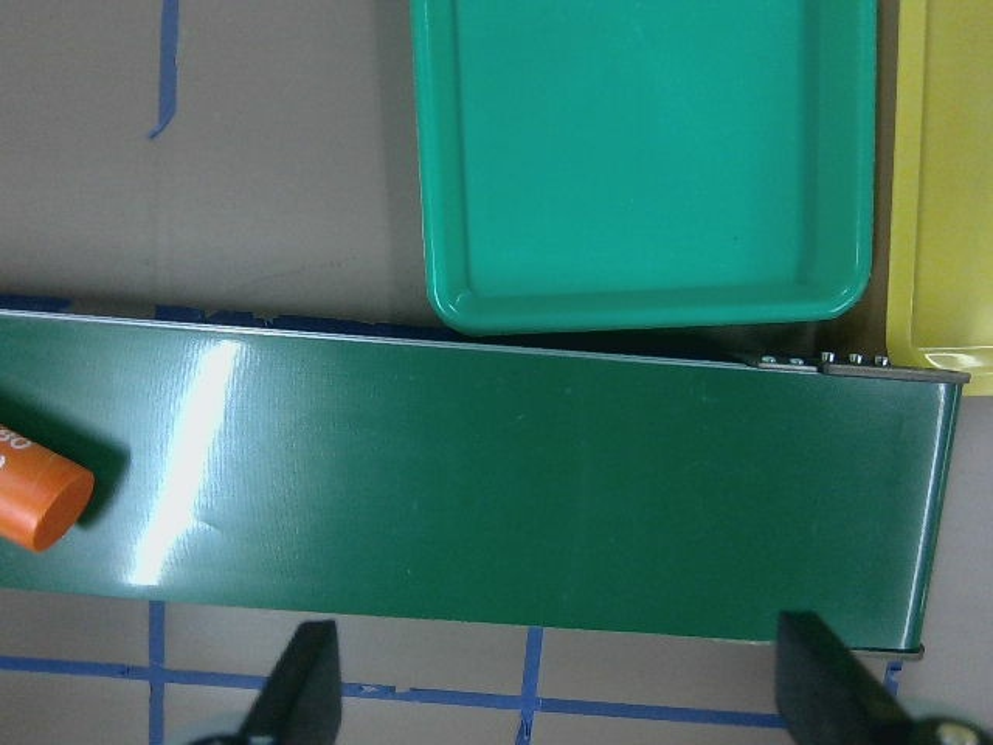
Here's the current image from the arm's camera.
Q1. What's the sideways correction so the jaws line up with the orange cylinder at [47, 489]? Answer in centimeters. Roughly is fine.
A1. 24 centimeters left

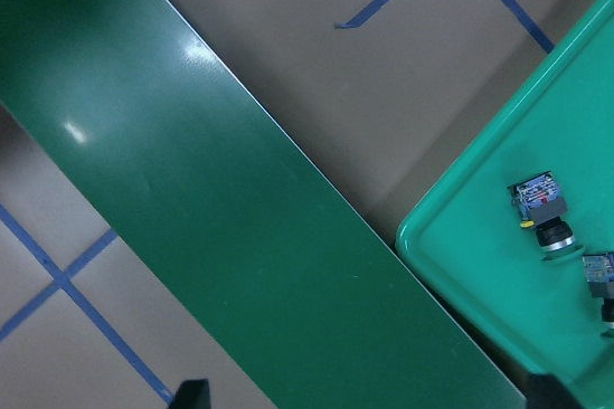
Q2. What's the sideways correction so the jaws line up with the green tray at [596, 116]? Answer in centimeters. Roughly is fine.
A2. 23 centimeters right

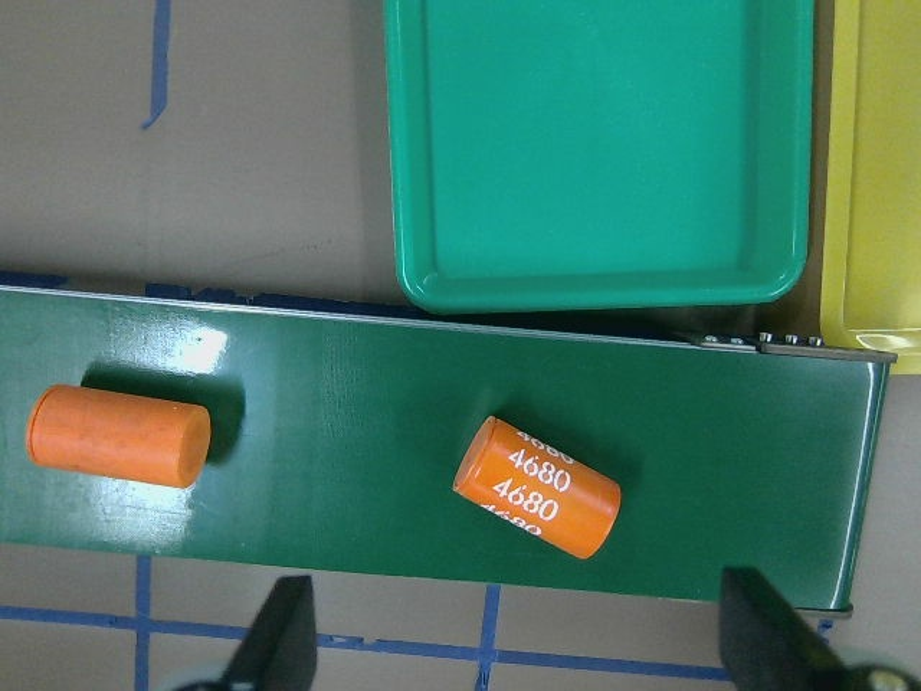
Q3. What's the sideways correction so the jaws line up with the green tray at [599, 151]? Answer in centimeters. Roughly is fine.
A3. 7 centimeters right

